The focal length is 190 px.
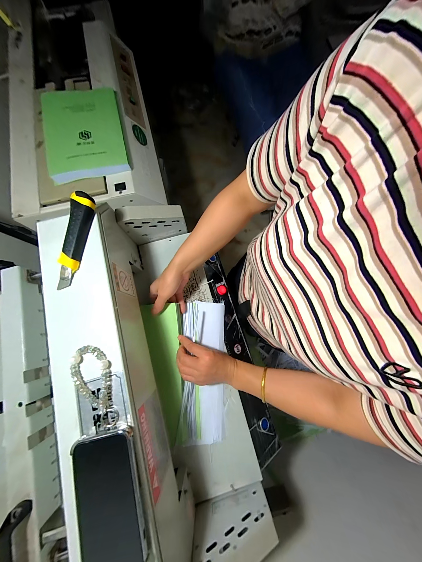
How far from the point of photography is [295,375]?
344 millimetres

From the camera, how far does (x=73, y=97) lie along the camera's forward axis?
571 millimetres

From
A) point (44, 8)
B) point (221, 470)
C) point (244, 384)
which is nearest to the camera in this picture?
point (244, 384)

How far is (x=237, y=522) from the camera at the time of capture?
341 mm

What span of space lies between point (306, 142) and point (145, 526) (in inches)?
18.44

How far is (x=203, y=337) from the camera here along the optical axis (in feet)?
1.498

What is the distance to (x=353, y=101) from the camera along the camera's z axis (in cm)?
14.1

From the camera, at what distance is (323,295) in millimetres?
216

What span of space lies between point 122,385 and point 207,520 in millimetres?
347

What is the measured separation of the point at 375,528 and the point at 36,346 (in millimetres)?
930

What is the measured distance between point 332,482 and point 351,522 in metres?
0.125

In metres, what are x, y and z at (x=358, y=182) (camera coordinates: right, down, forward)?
(0.124, -0.083, 0.157)

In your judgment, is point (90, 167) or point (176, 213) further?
point (90, 167)

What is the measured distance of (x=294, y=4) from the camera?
4.336 ft

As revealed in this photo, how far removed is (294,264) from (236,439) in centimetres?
42.3

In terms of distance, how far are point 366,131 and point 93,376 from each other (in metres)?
0.427

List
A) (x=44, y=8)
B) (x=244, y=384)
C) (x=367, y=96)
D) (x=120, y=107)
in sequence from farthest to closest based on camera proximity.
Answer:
(x=44, y=8), (x=120, y=107), (x=244, y=384), (x=367, y=96)

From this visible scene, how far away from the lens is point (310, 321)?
23.3cm

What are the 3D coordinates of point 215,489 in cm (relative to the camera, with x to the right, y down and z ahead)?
(0.9, 44.6, 39.9)

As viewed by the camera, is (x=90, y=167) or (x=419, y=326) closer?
(x=419, y=326)

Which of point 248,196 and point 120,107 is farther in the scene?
point 120,107

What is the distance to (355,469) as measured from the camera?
2.035 ft

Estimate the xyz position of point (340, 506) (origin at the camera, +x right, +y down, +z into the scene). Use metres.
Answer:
(0.364, 0.633, 0.523)
